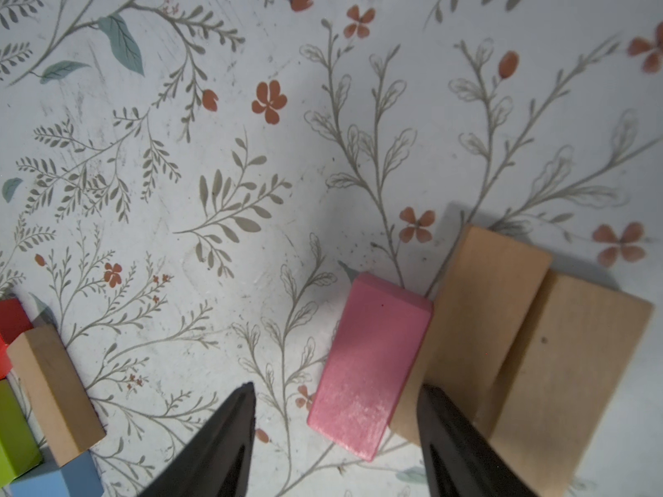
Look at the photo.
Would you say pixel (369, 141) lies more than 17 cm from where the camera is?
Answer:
No
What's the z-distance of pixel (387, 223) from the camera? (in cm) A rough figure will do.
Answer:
11 cm
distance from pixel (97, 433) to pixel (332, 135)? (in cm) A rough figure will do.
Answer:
21 cm
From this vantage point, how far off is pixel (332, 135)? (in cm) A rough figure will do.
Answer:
11 cm
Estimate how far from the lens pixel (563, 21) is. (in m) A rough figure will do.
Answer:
0.08 m
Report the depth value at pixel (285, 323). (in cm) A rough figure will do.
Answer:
13 cm
